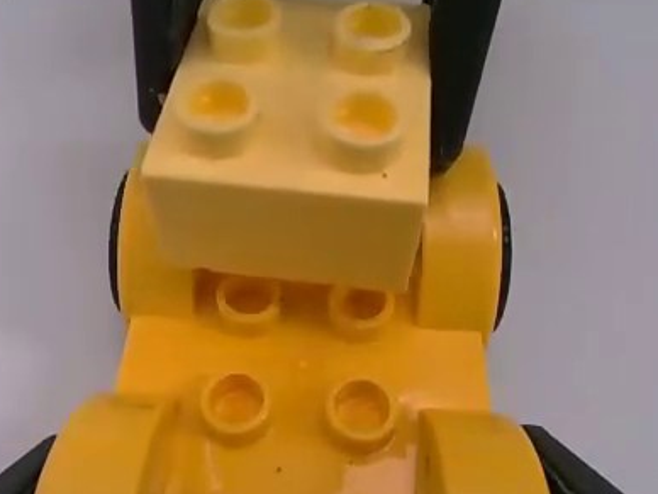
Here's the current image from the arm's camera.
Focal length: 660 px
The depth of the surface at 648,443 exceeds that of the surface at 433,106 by 0.023 m.
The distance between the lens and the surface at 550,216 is 0.137 m.
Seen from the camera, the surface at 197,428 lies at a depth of 0.090 m.
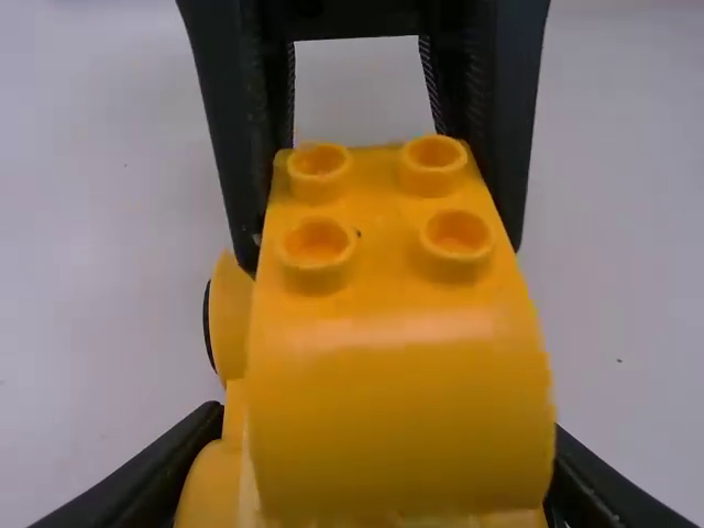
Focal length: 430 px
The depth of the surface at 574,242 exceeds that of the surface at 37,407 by 0.029 m.
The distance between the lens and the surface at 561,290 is 0.127 m.
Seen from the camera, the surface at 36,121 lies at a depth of 0.199 m.
